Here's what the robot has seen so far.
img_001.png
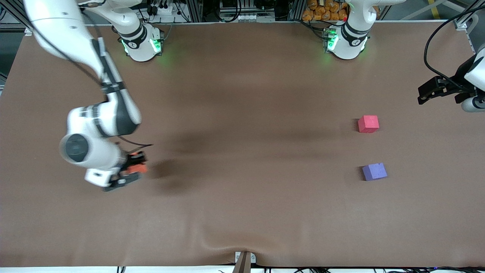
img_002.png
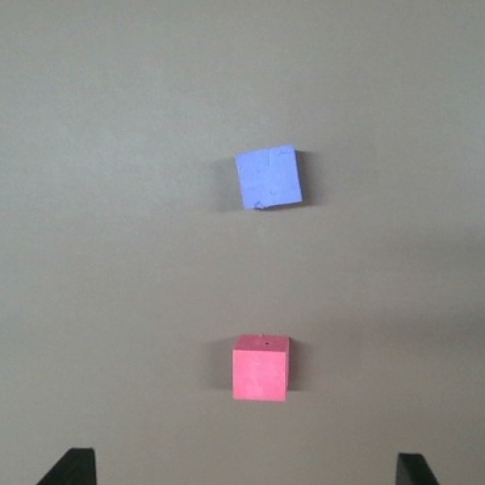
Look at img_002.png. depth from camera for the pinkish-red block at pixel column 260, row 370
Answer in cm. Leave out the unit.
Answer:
57.6
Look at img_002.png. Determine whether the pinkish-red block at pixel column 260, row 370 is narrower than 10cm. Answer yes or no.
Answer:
yes
